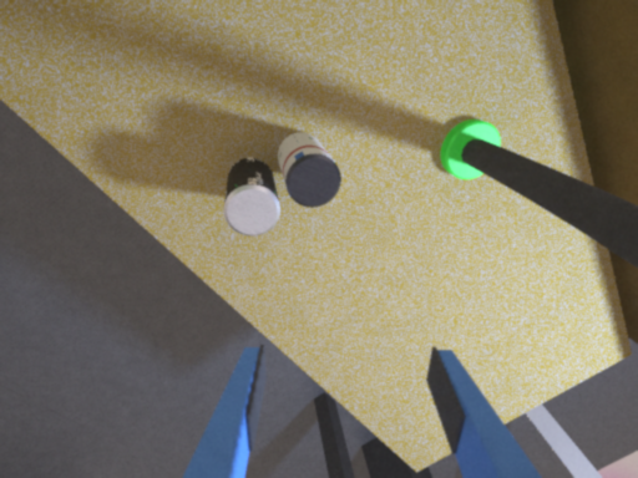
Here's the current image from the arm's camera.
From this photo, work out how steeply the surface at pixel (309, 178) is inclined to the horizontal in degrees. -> approx. 0 degrees
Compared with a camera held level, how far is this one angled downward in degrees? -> approx. 60 degrees
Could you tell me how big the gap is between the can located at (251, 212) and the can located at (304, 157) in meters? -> approx. 0.014 m
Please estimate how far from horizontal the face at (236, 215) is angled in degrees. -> approx. 1 degree
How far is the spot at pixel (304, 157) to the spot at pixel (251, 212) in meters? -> approx. 0.089 m
